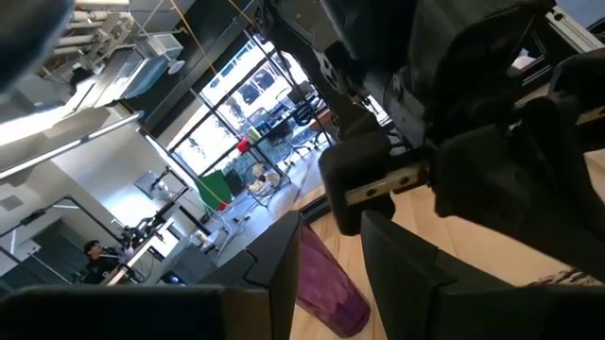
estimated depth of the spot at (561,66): 0.2m
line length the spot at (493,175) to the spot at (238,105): 5.1m
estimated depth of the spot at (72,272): 3.8m
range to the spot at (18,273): 3.5m
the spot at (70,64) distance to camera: 3.7m
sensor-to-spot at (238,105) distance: 5.0m
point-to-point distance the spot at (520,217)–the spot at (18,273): 4.9m
